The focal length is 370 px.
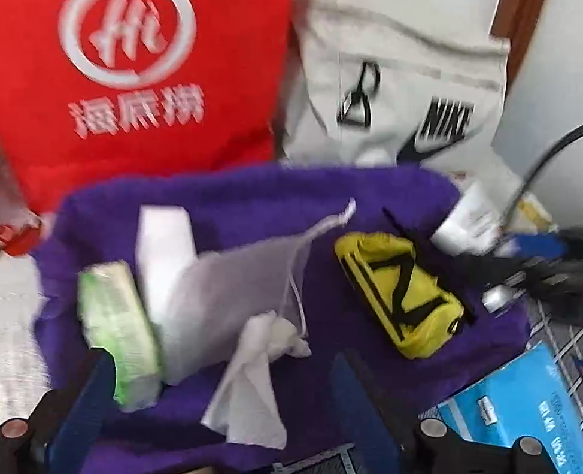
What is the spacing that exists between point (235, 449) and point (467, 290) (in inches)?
9.04

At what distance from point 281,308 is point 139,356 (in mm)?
102

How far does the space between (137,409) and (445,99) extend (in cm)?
38.3

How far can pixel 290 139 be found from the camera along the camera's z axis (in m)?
0.349

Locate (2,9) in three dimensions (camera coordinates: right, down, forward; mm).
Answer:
(-162, -143, 137)

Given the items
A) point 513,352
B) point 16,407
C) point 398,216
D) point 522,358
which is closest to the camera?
point 16,407

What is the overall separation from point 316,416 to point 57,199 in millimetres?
263

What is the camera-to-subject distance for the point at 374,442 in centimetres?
7.8

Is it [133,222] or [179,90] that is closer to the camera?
[179,90]

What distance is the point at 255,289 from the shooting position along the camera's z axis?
0.704 feet

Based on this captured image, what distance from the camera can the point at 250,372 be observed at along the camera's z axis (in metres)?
0.195

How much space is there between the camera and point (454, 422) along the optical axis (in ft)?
0.708

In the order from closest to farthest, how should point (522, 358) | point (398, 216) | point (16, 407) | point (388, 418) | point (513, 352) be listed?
point (388, 418) < point (16, 407) < point (522, 358) < point (513, 352) < point (398, 216)

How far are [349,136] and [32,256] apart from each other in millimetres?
289

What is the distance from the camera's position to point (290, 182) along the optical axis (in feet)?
1.021

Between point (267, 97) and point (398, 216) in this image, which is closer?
point (267, 97)

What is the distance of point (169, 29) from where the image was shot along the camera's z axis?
20.0cm

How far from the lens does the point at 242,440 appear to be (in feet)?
0.537

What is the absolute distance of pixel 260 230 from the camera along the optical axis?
0.974 ft

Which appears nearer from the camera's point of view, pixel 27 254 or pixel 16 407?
pixel 16 407

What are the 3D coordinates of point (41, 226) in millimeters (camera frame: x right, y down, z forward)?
(-212, -12, 262)

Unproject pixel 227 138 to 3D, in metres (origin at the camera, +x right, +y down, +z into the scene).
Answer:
(-0.050, -0.080, 0.287)

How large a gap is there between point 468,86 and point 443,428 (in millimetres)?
391
